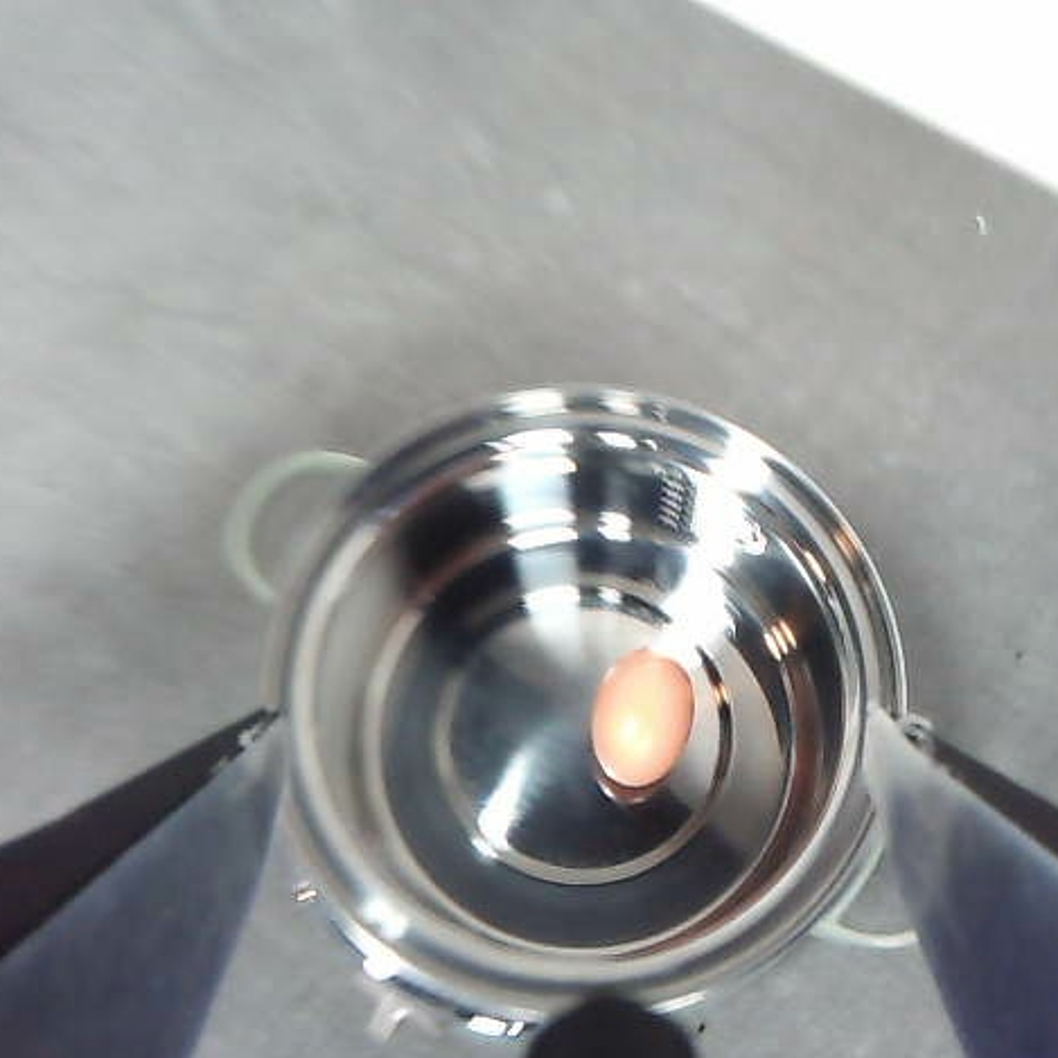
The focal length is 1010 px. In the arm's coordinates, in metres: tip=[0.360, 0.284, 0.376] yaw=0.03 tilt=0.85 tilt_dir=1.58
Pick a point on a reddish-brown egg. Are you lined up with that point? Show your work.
Reddish-brown egg: at (646, 718)
Going straight down, the gripper lands at: (571, 957)
Error right in the image ≈ 0.028 m
Error up in the image ≈ 0.084 m
Image right, in the arm's axes = (cos(yaw), sin(yaw)) = (cos(0.03), sin(0.03)) = (1.000, 0.030)
Image up, in the arm's axes = (-sin(yaw), cos(yaw)) = (-0.030, 1.000)
Move = error right · image right + error up · image up = 0.028 · (1.000, 0.030) + 0.084 · (-0.030, 1.000) = (0.025, 0.085) m
Goal = tip + move = (0.360, 0.284) + (0.025, 0.085) = (0.385, 0.369) m
Distance to move = √(0.025² + 0.085²) = 0.089 m
Lined up (within 0.02 m)? 0.089 ≥ 0.02, so no
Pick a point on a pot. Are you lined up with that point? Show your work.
Pot: at (344, 747)
Going straight down, the gripper lands at: (571, 957)
Error right in the image ≈ -0.087 m
Error up in the image ≈ 0.067 m
Image right, in the arm's axes = (cos(yaw), sin(yaw)) = (cos(0.03), sin(0.03)) = (1.000, 0.030)
Image up, in the arm's axes = (-sin(yaw), cos(yaw)) = (-0.030, 1.000)
Move = error right · image right + error up · image up = -0.087 · (1.000, 0.030) + 0.067 · (-0.030, 1.000) = (-0.089, 0.064) m
Goal = tip + move = (0.360, 0.284) + (-0.089, 0.064) = (0.271, 0.348) m
Distance to move = √((-0.089)² + 0.064²) = 0.110 m
Lined up (within 0.02 m)? 0.110 ≥ 0.02, so no
